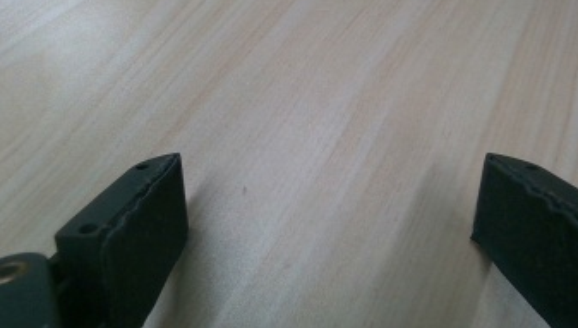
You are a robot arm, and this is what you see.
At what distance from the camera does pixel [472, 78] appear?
Approx. 12.8 cm
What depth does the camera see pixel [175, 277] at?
Approx. 9.9 cm
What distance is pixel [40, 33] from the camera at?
Approx. 13.8 cm
